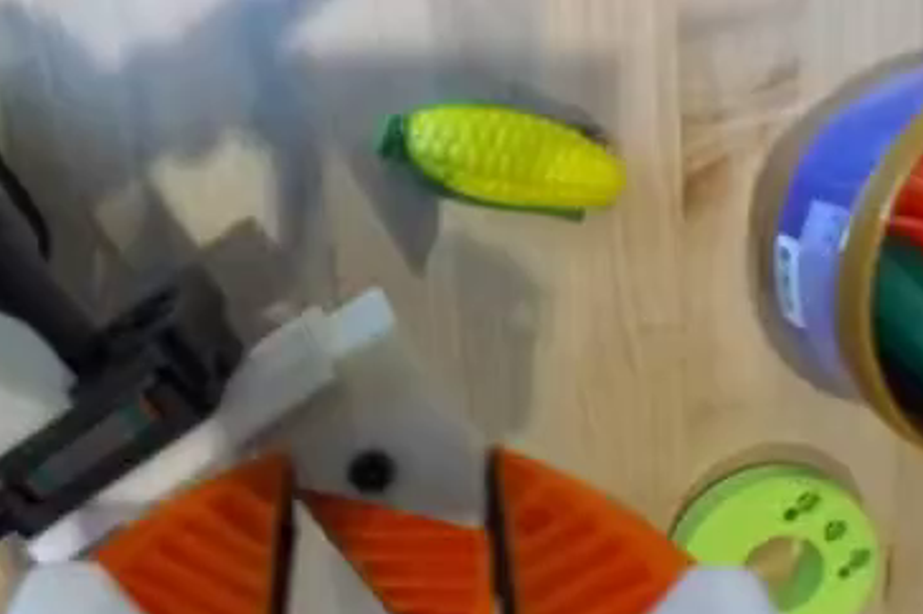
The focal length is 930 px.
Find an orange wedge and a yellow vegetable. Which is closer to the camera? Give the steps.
Orange wedge: pixel (409, 589), depth ≈ 21.6 cm
Yellow vegetable: pixel (503, 158), depth ≈ 32.3 cm
Compare the depths: 21.6 < 32.3
Closer: orange wedge
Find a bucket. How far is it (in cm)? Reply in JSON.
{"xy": [820, 247], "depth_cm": 30.2}
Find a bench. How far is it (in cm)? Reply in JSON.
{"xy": [696, 374], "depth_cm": 38.6}
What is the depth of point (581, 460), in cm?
39.7
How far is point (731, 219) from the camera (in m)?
0.366
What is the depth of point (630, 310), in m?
0.376
